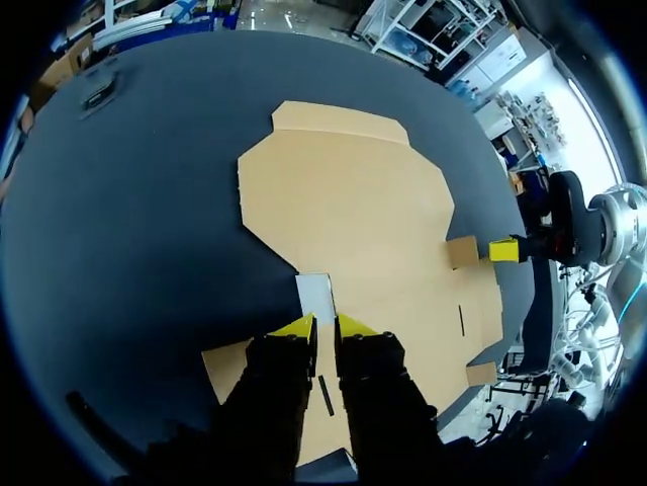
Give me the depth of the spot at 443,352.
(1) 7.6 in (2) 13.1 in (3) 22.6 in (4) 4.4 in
(1) 7.6 in
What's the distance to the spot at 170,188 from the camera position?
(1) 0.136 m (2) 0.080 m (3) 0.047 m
(1) 0.136 m
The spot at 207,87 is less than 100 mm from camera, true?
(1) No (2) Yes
(1) No
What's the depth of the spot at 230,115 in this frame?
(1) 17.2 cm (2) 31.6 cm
(1) 17.2 cm
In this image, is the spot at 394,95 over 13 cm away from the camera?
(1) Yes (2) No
(1) Yes
